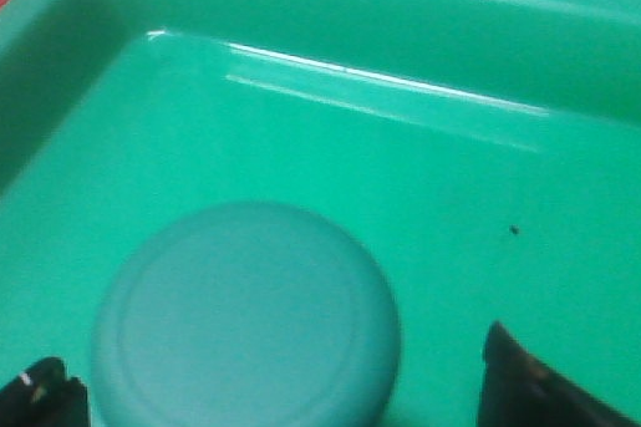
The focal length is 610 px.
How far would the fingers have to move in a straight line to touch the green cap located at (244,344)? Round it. approx 5 cm
